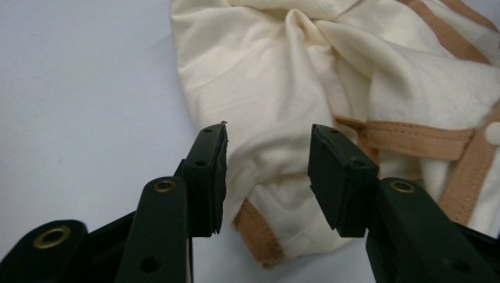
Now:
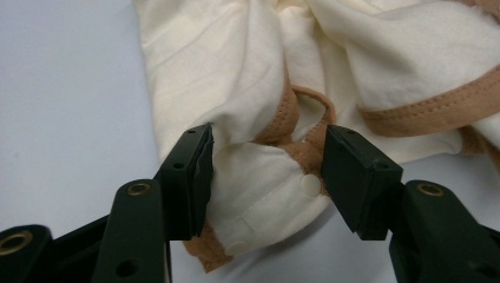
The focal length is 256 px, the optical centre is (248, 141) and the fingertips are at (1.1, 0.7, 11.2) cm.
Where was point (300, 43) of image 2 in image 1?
[326, 76]
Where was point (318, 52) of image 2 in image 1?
[341, 84]
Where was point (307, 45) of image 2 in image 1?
[332, 78]
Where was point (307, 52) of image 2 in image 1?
[333, 84]
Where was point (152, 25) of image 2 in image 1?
[190, 51]
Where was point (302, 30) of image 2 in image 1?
[328, 65]
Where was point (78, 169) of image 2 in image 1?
[116, 176]
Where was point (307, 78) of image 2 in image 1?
[334, 104]
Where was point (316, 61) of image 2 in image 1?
[340, 92]
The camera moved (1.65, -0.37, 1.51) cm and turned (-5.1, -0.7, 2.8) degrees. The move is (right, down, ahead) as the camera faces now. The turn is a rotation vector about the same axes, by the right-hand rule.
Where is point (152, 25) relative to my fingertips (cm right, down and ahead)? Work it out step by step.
Same point in image 1: (190, 51)
Lens distortion: small
Corrected for the turn = (190, 51) rotated by (5.1, 0.7, -2.8) degrees = (186, 28)
Shift in x = 186 - 152 = 34 px
Pixels from centre = 186 - 248 = -62 px
Depth = (focal length × move right - pixels from centre × move ahead) / shift = (256 × 1.65 - (-62) × 1.51) / 34 = (422.4 - (-93.62)) / 34 = 516.02 / 34 = 15.2 cm
Right of the camera = (x - centre x) × depth / focal length = (152 - 248) × 15.2 / 256 = -5.7 cm
Down from the camera = (y - centre y) × depth / focal length = (25 - 141) × 15.2 / 256 = -6.9 cm
Offset = (right, down, depth) - fingertips = (-5.7, -6.9, 15.2) - (1.1, 0.7, 11.2) = (-6.8, -7.6, 4.0) cm
Would closing now pinch that exact spot? no
